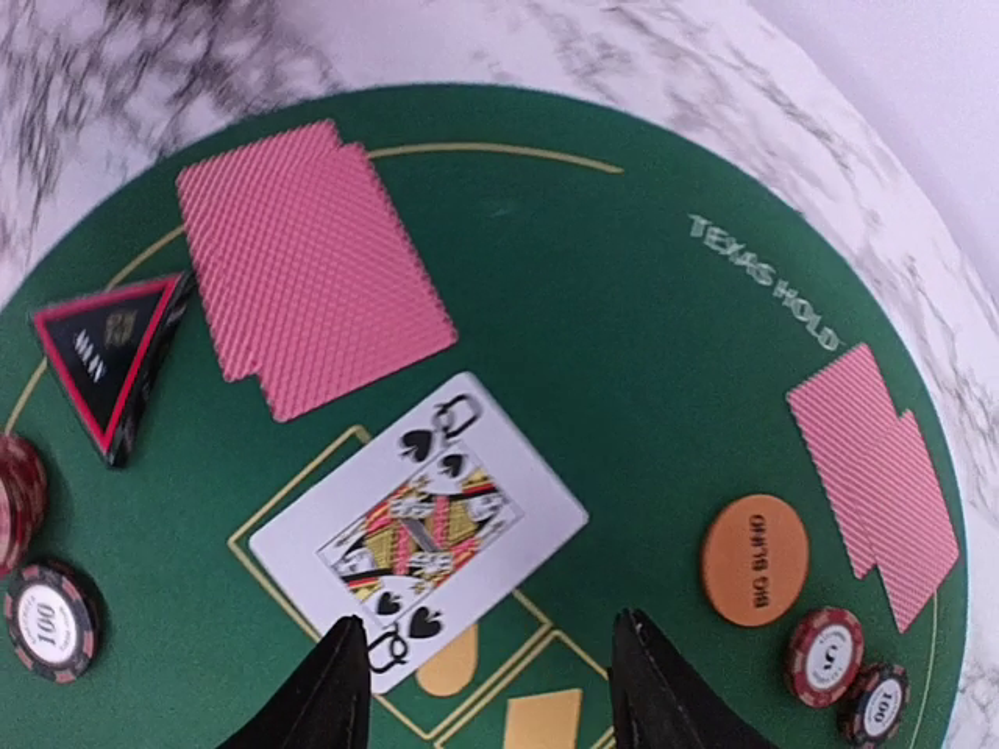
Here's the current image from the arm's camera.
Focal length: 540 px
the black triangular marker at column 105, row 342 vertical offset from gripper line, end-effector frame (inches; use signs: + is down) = -1.3
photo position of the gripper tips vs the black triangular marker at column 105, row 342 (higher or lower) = lower
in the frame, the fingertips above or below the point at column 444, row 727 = above
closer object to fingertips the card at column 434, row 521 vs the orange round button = card
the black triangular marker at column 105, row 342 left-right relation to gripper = left
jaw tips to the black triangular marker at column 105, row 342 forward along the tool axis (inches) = 2.9
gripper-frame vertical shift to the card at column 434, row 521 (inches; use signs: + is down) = 0.9
